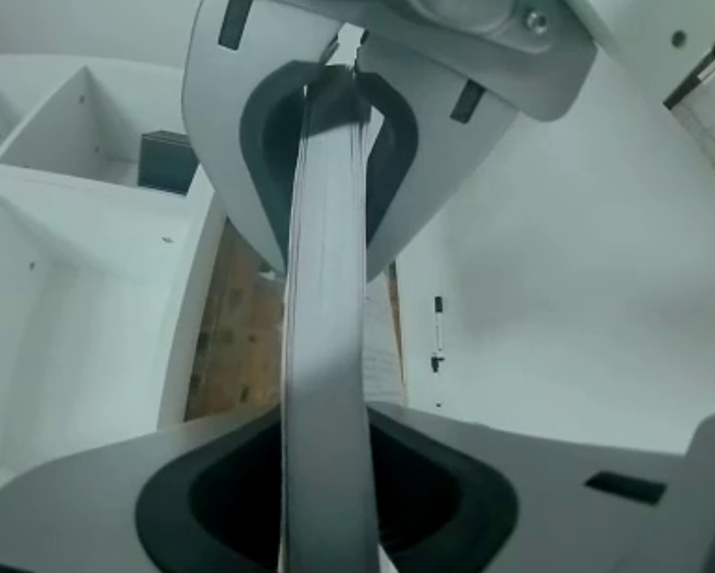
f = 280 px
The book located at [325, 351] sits 85 mm from the camera.
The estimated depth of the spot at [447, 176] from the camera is 80 mm.
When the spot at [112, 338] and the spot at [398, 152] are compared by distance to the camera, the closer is the spot at [398, 152].
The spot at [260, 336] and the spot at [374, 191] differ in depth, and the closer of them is the spot at [374, 191].
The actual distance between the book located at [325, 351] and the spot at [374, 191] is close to 54 mm.
